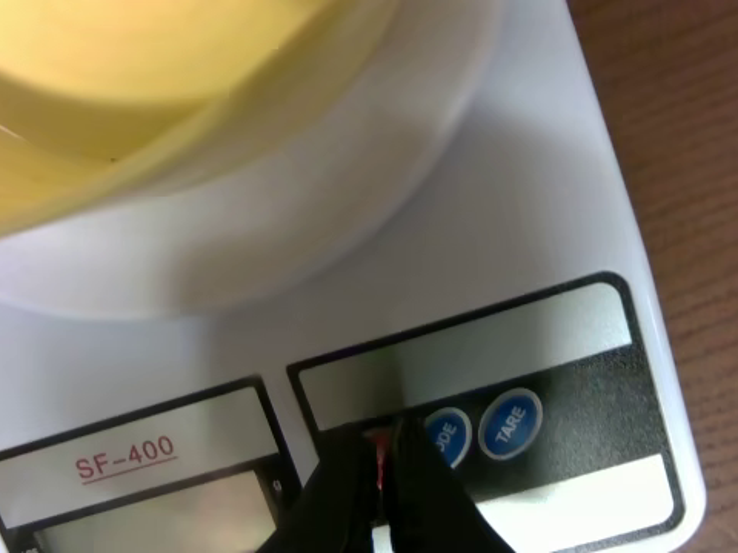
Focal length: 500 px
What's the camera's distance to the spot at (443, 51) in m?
About 0.083 m
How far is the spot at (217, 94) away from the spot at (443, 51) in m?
About 0.038 m
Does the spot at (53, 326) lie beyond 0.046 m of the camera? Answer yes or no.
Yes
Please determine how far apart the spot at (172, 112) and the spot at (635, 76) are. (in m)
About 0.100 m
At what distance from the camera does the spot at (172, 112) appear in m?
About 0.081 m
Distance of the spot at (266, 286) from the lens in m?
About 0.097 m
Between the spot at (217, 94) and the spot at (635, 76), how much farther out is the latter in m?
About 0.033 m
